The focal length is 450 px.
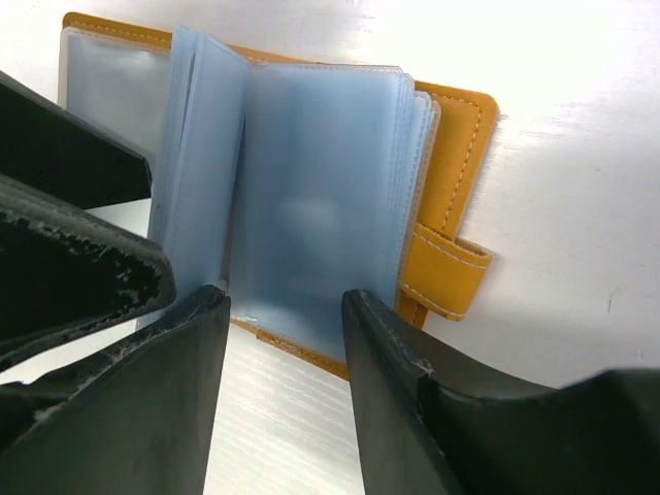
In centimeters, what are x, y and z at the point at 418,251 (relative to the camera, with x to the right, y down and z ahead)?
(2.8, 0.1, 14.7)

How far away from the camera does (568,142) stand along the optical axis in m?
0.130

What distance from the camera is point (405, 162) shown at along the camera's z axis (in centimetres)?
13.4

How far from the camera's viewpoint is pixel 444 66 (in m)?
0.138

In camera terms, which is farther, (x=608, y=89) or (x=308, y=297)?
(x=308, y=297)

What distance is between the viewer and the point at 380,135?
0.433 feet

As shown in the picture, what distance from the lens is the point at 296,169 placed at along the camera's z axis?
0.144 m

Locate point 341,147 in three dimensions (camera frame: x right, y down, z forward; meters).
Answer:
(0.003, -0.030, 0.137)

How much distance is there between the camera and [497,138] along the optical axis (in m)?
0.136

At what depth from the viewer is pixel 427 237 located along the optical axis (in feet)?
0.476

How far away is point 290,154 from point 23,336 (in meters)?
0.091

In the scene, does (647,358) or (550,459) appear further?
(647,358)

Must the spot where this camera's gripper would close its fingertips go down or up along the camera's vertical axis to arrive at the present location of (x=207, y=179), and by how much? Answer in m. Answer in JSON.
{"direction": "up", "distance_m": 0.038}

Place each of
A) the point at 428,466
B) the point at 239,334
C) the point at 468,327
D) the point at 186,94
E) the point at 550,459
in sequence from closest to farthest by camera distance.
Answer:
the point at 550,459
the point at 428,466
the point at 186,94
the point at 468,327
the point at 239,334

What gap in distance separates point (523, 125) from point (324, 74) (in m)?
0.060

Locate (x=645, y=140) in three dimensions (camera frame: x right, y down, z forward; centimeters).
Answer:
(8.3, -2.8, 12.3)

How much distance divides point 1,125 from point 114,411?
0.342ft

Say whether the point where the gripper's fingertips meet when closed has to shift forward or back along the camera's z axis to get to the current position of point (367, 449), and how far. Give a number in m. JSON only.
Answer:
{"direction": "back", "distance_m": 0.028}

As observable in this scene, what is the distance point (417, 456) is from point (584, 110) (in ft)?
0.344

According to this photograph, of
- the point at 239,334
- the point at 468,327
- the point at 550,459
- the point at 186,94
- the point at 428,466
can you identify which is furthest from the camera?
the point at 239,334

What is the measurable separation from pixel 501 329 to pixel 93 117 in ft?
0.618

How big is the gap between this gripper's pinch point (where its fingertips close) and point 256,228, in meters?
0.027

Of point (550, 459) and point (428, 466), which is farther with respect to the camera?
point (428, 466)

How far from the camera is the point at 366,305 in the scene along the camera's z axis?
0.418 ft

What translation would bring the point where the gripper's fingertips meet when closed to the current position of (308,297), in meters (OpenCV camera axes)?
(0.008, 0.000, 0.005)

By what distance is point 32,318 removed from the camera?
3.36 inches

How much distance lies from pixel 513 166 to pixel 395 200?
3.6 centimetres
